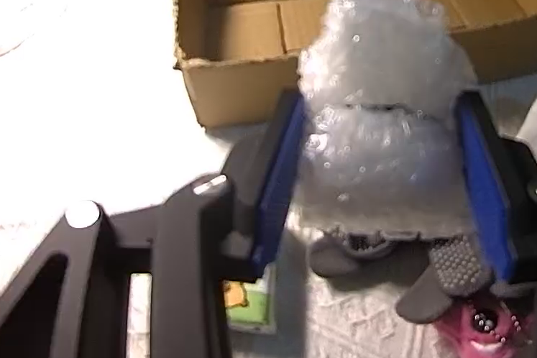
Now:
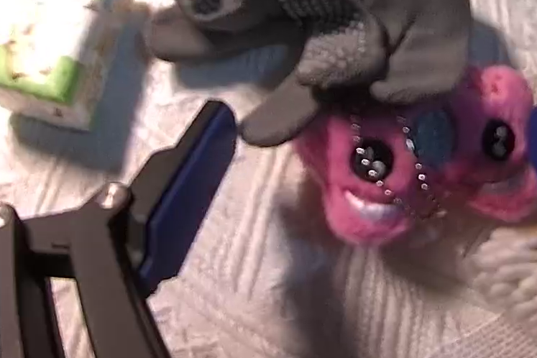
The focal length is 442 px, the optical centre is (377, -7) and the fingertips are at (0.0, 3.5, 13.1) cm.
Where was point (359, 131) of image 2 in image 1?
[474, 306]
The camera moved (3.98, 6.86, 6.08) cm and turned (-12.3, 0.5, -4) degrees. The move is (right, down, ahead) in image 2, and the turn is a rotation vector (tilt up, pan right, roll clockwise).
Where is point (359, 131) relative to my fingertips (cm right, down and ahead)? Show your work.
In image 1: (474, 306)
Lens distortion: too large to triangulate
Estimated depth ≈ 11.3 cm
Right of the camera ≈ -0.5 cm
Down from the camera ≈ 3.7 cm
Offset = (right, down, depth) - fingertips = (-0.5, 3.7, 11.3) - (0.0, 3.5, 13.1) = (-0.5, 0.2, -1.8) cm
Would the fingertips close on that exact spot? yes
